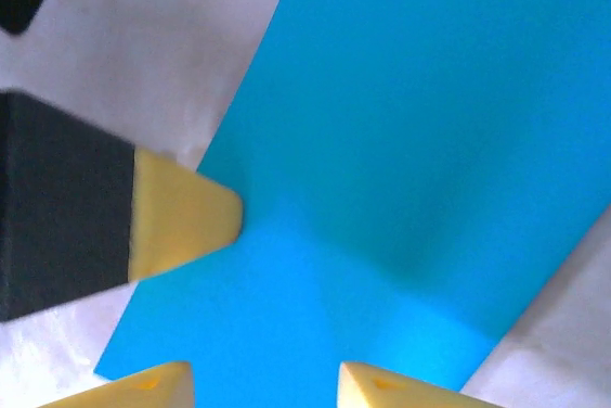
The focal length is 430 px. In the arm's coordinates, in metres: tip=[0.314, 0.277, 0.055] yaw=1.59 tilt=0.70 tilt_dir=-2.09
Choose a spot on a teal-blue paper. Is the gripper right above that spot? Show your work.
Teal-blue paper: pixel (412, 143)
Going straight down, the gripper lands at: (349, 325)
Error right in the image ~ 0.017 m
Error up in the image ~ 0.053 m
Image right, in the arm's axes = (cos(yaw), sin(yaw)) = (cos(1.59), sin(1.59)) = (-0.019, 1.000)
Image up, in the arm's axes = (-sin(yaw), cos(yaw)) = (-1.000, -0.019)
Move = error right * image right + error up * image up = 0.017 * (-0.019, 1.000) + 0.053 * (-1.000, -0.019) = (-0.053, 0.016) m
Target = tip + move = (0.314, 0.277) + (-0.053, 0.016) = (0.261, 0.293) m
Length of the move = sqrt((-0.053)**2 + 0.016**2) = 0.055 m
Lined up (within 0.02 m)? 0.055 >= 0.02, so no
